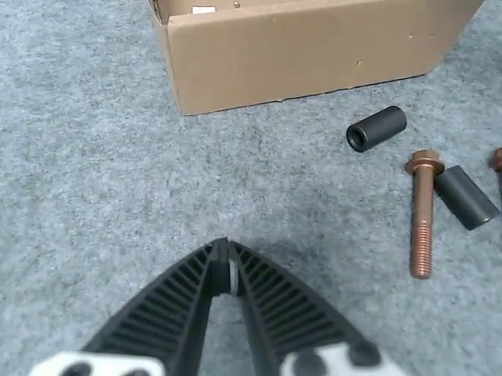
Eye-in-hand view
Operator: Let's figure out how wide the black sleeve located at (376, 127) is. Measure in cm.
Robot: Roughly 1.6 cm.
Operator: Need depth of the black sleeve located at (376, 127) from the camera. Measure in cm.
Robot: I'd estimate 20.1 cm.
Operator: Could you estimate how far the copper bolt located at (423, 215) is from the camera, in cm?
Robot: It's roughly 18.3 cm from the lens.
